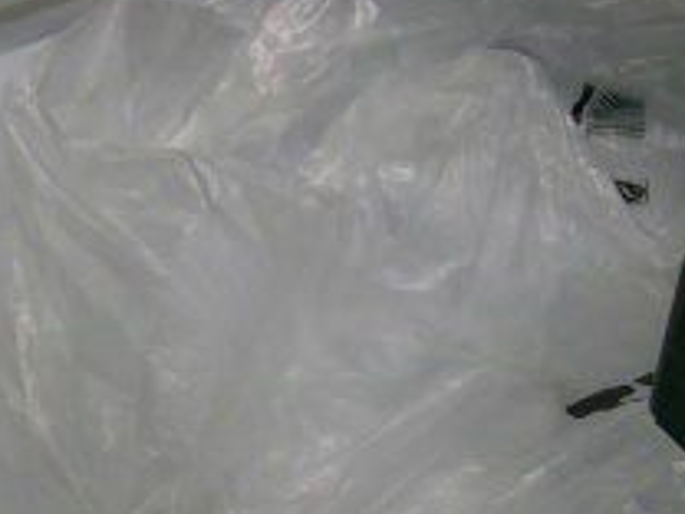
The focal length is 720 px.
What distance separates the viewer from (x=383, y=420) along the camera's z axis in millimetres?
181

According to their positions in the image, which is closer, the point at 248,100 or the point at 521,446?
the point at 521,446

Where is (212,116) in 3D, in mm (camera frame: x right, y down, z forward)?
(-44, -46, 236)

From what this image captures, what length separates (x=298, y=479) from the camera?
16.3 centimetres

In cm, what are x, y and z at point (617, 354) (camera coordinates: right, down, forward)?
(7.5, 2.7, 20.5)

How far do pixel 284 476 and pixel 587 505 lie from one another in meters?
0.074

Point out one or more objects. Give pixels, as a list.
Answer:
- crumpled clear plastic bag (357,228)

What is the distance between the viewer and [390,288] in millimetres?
207

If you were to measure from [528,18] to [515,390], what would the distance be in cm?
17.6

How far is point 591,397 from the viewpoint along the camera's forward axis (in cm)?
19.7

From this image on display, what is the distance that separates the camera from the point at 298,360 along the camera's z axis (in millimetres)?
188

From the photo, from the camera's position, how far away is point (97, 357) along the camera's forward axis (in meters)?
0.132

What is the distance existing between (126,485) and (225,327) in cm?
3.5

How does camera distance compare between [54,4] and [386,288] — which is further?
[54,4]

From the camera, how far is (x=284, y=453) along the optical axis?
0.168 meters

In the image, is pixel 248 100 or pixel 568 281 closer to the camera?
pixel 568 281

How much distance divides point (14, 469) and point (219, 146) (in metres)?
0.118

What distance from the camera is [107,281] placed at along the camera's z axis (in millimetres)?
135
